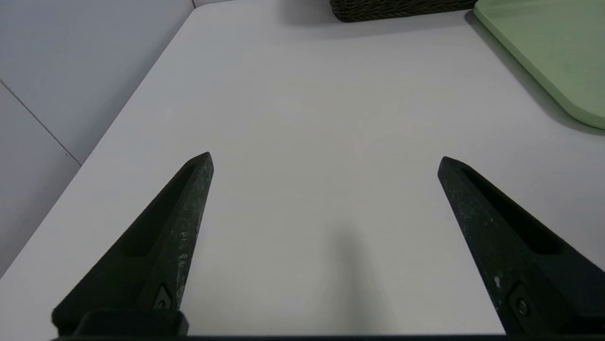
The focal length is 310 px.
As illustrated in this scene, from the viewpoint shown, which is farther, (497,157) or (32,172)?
(32,172)

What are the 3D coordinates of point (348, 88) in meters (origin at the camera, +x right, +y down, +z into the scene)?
(0.047, -0.086, 0.312)

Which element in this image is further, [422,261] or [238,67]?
[238,67]

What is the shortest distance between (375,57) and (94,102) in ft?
1.050

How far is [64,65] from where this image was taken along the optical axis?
0.300m

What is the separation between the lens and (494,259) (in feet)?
0.287

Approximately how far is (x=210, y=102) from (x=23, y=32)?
16.4 centimetres

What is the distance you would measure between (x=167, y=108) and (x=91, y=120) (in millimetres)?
84

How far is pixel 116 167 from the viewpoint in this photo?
274 mm

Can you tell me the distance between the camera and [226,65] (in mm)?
382

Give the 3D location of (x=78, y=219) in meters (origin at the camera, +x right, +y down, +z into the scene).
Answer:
(-0.175, 0.037, 0.236)

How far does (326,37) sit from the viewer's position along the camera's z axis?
40.1 centimetres

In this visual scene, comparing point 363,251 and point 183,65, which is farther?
point 183,65

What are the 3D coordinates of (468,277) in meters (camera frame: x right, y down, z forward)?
(0.093, 0.059, 0.169)

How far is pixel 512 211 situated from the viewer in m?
0.088

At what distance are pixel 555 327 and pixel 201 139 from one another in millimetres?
274

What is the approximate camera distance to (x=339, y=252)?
0.190 metres

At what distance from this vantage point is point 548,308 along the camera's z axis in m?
0.067

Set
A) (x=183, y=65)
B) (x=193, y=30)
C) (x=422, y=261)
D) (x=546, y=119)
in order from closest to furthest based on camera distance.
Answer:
1. (x=422, y=261)
2. (x=546, y=119)
3. (x=183, y=65)
4. (x=193, y=30)

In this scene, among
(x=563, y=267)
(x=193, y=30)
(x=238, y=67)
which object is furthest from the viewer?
(x=193, y=30)

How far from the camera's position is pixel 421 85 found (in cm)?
30.0

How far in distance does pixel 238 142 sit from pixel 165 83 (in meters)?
0.168

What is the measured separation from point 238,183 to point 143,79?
0.246 metres
